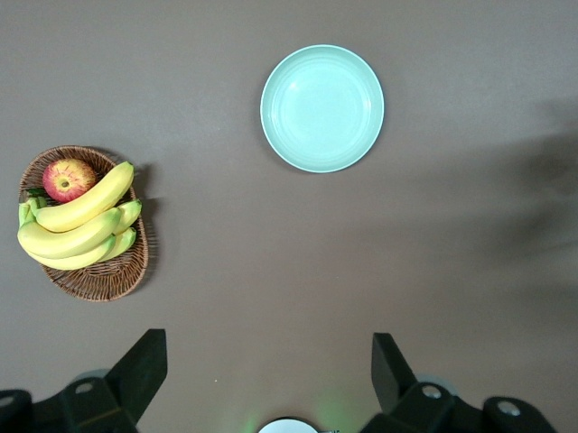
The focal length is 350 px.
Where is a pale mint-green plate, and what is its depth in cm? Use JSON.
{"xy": [321, 107], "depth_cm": 57.9}
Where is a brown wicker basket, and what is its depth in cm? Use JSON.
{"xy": [98, 279], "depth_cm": 64.4}
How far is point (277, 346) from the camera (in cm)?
67.7
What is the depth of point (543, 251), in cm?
62.8
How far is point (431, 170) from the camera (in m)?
0.602
